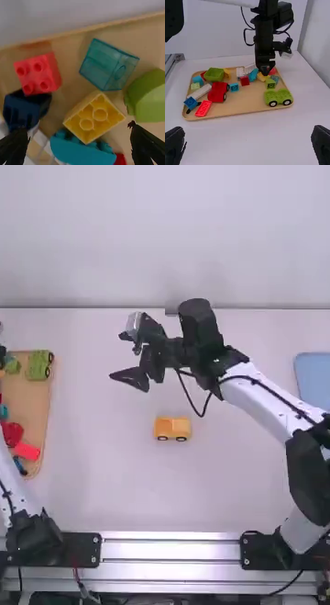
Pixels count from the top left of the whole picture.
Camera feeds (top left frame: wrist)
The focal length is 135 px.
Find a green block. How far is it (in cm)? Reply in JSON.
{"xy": [154, 96], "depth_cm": 10.0}
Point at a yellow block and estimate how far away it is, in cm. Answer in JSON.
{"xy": [94, 117], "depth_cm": 11.8}
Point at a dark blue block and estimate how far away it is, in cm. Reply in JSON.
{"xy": [22, 110], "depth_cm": 12.0}
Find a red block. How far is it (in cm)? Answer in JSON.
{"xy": [38, 73], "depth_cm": 11.9}
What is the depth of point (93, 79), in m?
0.114
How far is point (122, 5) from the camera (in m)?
0.110
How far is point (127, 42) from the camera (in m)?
0.117
